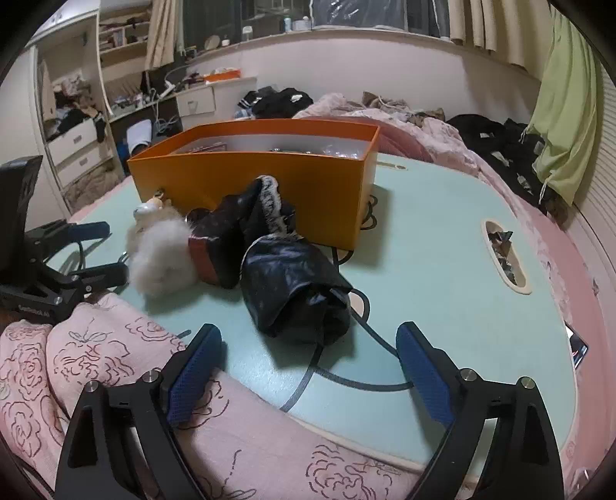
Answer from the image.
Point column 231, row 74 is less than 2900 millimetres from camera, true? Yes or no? Yes
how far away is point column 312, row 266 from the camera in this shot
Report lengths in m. 0.107 metres
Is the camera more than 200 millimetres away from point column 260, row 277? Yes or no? No
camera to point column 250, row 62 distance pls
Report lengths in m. 1.187 metres
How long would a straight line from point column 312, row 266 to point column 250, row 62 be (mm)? 1760 millimetres
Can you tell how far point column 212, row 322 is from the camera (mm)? 132 millimetres
